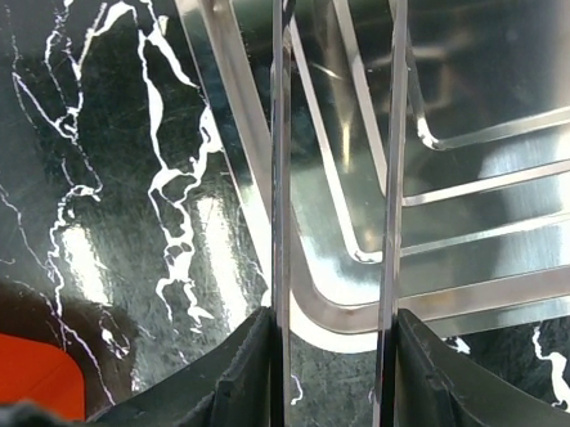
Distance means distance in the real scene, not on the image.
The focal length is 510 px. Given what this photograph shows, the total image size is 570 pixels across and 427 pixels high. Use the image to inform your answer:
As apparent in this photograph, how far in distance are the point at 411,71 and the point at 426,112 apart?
18mm

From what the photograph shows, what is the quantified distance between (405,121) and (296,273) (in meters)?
0.087

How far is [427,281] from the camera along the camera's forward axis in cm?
23.3

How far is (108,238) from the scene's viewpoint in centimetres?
26.7

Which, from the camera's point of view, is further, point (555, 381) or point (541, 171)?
point (555, 381)

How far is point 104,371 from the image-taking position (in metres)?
0.290

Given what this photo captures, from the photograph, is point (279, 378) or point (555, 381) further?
point (555, 381)

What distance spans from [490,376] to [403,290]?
0.496 feet

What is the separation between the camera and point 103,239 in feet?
0.879

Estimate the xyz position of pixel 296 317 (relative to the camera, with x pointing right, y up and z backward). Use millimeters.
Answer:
(6, -51, -244)

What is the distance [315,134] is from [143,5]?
9.3 centimetres

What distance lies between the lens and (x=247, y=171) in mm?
235

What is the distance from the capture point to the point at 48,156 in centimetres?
26.3

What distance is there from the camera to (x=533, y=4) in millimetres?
196

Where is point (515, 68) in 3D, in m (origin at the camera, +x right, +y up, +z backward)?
(0.095, 0.060, -0.203)

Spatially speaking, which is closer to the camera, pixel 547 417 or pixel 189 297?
pixel 547 417

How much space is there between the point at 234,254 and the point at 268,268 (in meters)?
0.018

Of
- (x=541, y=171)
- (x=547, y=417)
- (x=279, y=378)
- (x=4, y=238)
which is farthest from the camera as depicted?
(x=4, y=238)

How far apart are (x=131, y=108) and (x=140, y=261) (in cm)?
7.6

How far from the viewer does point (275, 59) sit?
0.733ft

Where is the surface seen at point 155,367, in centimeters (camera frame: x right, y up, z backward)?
(-7.2, -8.5, -28.2)

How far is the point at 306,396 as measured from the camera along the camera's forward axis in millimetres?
266

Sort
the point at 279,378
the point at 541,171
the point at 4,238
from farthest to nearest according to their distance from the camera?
the point at 4,238
the point at 541,171
the point at 279,378
